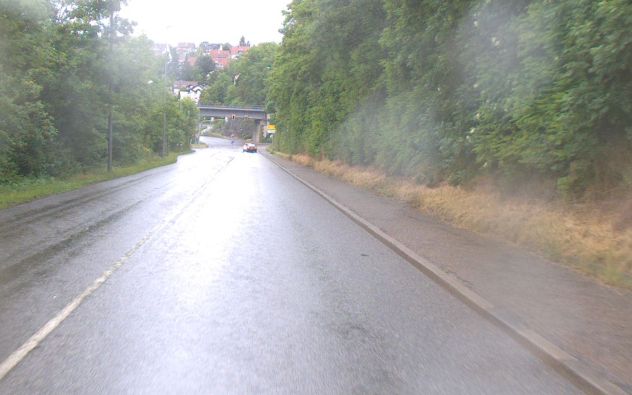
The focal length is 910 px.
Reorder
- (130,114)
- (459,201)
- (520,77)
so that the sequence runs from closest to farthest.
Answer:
(520,77) → (459,201) → (130,114)

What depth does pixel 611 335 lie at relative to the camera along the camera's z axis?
7.31m

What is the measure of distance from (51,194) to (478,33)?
40.8 ft

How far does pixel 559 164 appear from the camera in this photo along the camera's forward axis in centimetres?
1572

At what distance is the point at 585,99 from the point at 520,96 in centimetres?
327

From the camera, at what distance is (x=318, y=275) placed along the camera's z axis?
10882 millimetres

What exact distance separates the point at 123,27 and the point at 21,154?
7.99 metres

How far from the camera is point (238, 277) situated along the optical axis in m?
10.6

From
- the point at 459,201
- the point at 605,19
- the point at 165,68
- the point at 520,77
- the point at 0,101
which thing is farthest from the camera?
the point at 165,68

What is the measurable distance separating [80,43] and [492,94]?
20745 millimetres

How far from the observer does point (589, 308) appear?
341 inches

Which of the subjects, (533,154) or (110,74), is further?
(110,74)

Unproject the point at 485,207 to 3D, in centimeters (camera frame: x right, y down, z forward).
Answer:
(347, 19, 1882)

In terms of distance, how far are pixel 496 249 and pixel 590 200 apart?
1973 mm

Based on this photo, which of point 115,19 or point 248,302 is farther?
point 115,19

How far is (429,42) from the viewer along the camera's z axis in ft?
87.8

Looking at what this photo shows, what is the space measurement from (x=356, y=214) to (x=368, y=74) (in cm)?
2037

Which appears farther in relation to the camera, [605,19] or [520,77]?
[520,77]

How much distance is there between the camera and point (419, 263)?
38.4 ft

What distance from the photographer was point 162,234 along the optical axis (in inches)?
604

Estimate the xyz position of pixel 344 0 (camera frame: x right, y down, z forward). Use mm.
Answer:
(1167, -7676, 36827)

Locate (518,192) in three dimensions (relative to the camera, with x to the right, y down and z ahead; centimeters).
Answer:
(412, -11, 1873)

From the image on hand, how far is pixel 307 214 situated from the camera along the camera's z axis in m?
19.9
